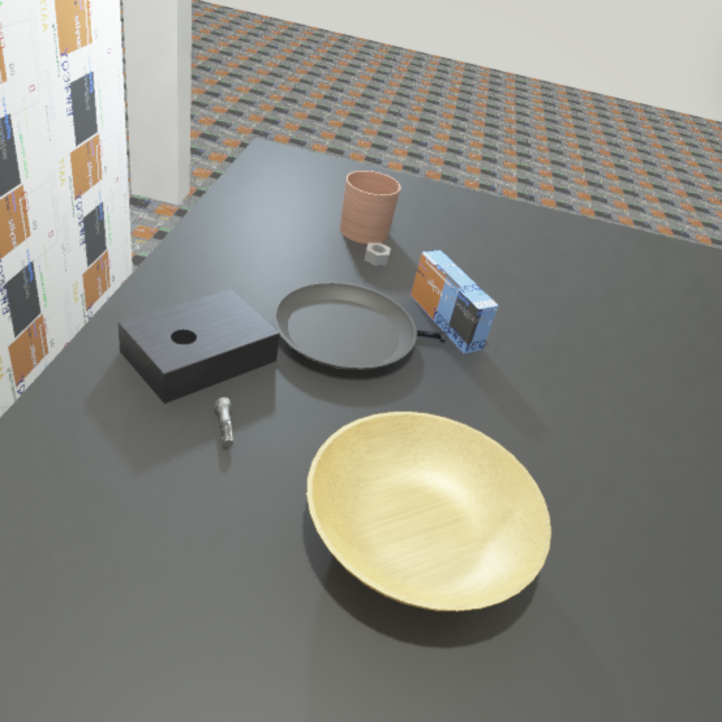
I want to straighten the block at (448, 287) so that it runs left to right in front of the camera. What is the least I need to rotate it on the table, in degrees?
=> 62
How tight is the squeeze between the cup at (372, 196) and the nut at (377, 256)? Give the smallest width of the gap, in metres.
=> 0.020
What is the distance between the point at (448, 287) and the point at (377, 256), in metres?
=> 0.121
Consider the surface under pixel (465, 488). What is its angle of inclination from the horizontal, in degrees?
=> 33
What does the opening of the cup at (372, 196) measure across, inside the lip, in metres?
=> 0.060
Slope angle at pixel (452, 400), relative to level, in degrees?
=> 0
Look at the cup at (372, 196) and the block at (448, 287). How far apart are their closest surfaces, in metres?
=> 0.104
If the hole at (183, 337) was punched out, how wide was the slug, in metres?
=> 0.021
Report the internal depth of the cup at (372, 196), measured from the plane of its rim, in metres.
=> 0.059
